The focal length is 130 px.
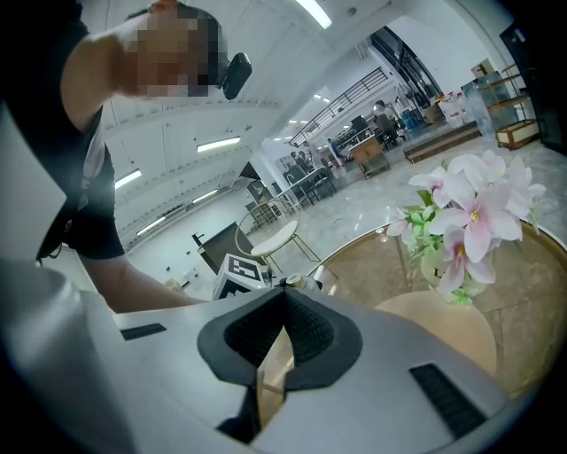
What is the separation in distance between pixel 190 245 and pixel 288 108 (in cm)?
570.1

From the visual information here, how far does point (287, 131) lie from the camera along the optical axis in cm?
406.9

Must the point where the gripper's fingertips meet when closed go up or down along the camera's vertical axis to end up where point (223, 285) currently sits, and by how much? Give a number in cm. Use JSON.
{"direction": "down", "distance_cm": 3.3}

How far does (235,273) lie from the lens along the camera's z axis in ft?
0.563

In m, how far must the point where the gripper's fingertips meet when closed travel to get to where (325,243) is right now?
1.423

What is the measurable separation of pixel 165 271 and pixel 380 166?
7670mm

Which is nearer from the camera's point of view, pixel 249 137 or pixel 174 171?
pixel 174 171

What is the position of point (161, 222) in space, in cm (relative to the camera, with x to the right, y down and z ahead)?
(-483.1, -2.4, 415.5)

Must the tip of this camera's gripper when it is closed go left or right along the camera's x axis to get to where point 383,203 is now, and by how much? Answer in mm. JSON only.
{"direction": "right", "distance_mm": 1146}

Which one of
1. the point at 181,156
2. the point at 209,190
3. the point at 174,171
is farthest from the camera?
the point at 209,190

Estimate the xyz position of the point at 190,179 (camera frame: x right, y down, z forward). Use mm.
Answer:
(-3073, -1403, 3701)

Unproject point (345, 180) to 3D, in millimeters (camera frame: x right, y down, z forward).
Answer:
(1577, -1090, 3181)

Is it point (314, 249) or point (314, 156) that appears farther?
point (314, 156)

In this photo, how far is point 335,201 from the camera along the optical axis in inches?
102.57

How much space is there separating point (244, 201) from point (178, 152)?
298.0 cm

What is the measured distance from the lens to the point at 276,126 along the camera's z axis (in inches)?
146.10

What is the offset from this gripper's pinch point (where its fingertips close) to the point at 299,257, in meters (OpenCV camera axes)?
(0.181, 0.346, 1.386)

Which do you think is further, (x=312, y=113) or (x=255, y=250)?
(x=312, y=113)

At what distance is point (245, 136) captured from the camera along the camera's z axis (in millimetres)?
3603

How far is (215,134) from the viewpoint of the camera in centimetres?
269.7

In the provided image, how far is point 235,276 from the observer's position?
0.548ft

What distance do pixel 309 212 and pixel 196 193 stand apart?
165.76 inches

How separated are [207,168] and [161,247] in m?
3.643

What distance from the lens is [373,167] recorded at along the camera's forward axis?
2.519m

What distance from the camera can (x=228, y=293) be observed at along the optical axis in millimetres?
166

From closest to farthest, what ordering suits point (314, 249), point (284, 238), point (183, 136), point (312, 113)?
point (284, 238), point (314, 249), point (183, 136), point (312, 113)

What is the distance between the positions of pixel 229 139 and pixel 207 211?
297.3cm
